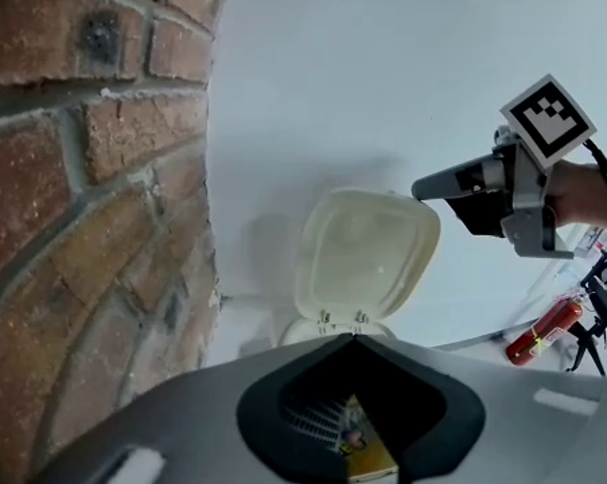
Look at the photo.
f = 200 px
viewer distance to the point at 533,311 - 61.4 cm
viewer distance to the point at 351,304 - 33.2 cm
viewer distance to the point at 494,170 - 12.7 cm
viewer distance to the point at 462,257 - 37.2 cm
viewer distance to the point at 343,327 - 33.8 cm
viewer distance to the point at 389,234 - 26.1 cm
